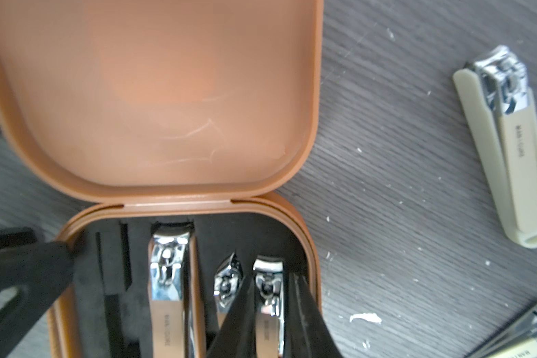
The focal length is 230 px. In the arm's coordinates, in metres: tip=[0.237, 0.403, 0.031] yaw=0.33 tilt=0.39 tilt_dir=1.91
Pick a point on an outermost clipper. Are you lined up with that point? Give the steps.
Outermost clipper: at (268, 311)
Spot straight below the gripper: (283, 285)
Gap right in the image ≈ -0.005 m
Gap up in the image ≈ -0.006 m
Image right, in the arm's axes = (cos(yaw), sin(yaw)) = (cos(0.33), sin(0.33)) = (0.946, 0.324)
Image up, in the arm's axes = (-sin(yaw), cos(yaw)) = (-0.324, 0.946)
Move = gap right * image right + gap up * image up = -0.005 * (0.946, 0.324) + (-0.006) * (-0.324, 0.946) = (-0.003, -0.007) m
Target = tip + move = (0.237, 0.403) + (-0.003, -0.007) = (0.234, 0.396) m
Length of the move = sqrt((-0.003)^2 + (-0.007)^2) = 0.008 m
Lined up (within 0.02 m)? 0.008 < 0.02, so yes
